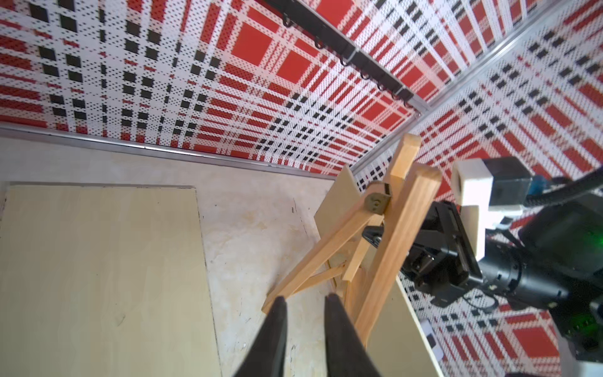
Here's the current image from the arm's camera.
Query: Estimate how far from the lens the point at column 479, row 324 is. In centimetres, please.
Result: 67.4
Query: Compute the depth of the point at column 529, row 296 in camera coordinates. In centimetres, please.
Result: 21.3
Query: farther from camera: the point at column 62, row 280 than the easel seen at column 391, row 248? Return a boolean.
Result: True
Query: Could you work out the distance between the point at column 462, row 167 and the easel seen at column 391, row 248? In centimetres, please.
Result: 10.3
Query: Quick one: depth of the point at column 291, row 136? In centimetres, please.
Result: 76.2
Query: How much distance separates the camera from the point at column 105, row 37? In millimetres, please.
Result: 369
